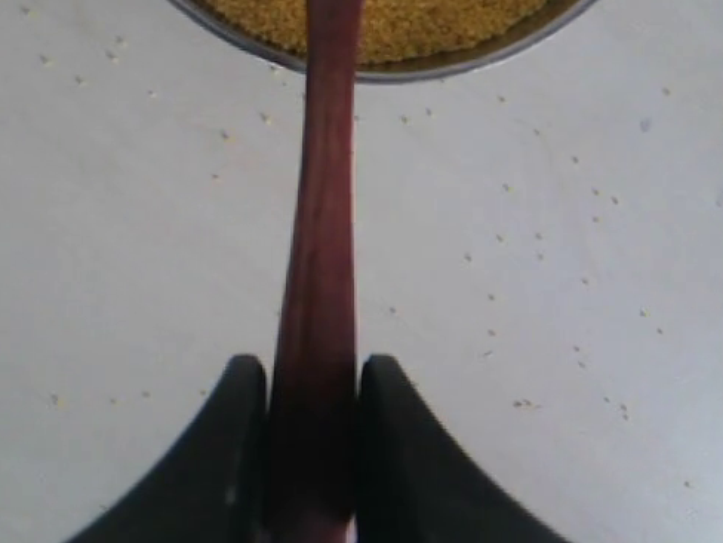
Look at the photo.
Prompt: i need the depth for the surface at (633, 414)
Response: 28.2 cm

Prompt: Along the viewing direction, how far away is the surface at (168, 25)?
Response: 20.8 cm

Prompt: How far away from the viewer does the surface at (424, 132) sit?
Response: 23.2 cm

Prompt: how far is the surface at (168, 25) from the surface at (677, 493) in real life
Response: 25.3 cm

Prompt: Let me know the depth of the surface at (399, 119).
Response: 22.9 cm

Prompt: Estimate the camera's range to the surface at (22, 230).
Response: 22.3 cm

